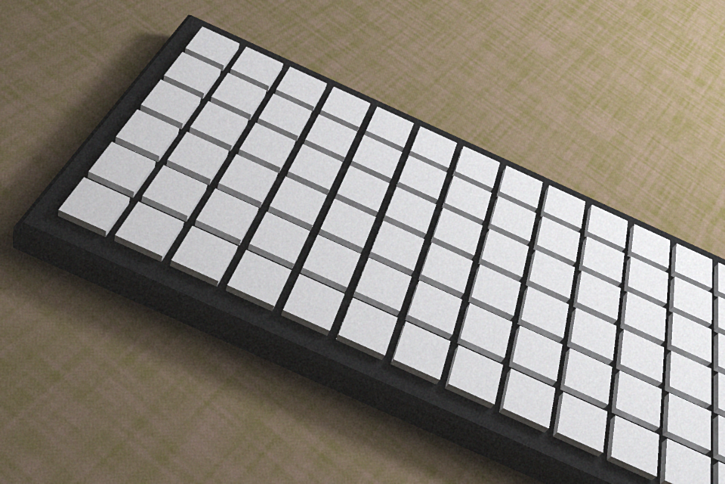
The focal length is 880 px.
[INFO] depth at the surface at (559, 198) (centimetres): 35.0
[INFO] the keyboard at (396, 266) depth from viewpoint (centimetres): 30.3
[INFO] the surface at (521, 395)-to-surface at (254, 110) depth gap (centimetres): 4.6
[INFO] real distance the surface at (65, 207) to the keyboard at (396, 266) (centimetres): 11.0
